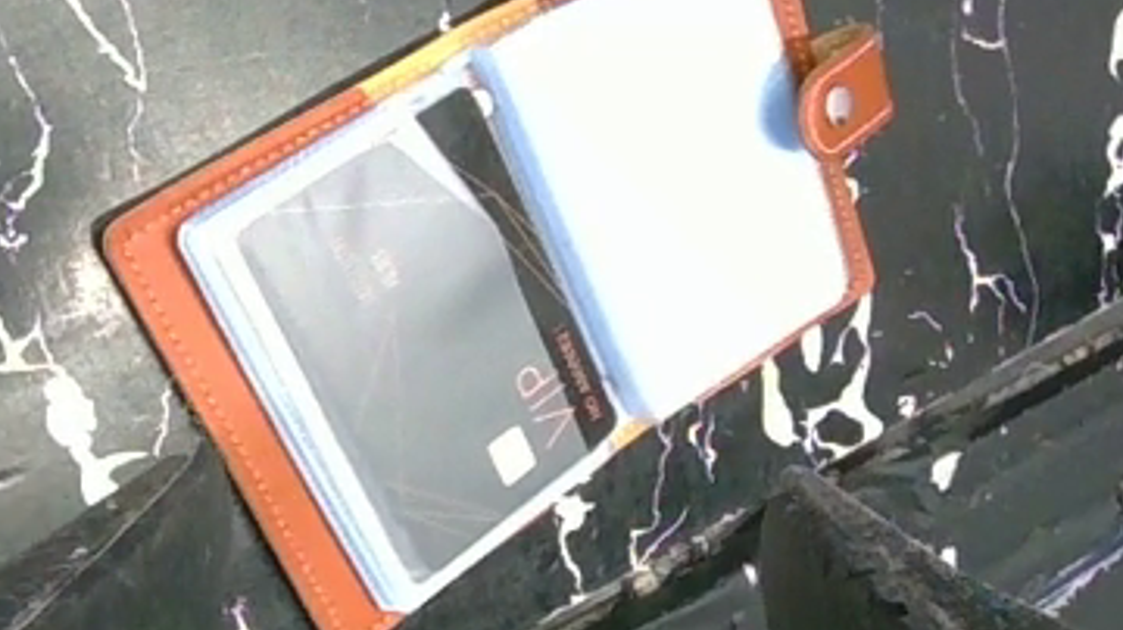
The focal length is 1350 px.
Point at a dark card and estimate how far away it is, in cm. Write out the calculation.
Position in the image: (397, 260)
Opposite edges: (315, 399), (554, 277)
Apparent size = sqrt((554 - 315)^2 + (399 - 277)^2) = 268 px
Actual size: about 5.6 cm
Distance = focal length * actual size / apparent size = 1350 * 5.6 / 268 = 28.2 cm
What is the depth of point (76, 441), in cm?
24.8
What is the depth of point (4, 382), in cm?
23.9
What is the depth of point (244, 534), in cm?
26.9
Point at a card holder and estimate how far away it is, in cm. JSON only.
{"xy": [681, 113], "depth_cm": 28.8}
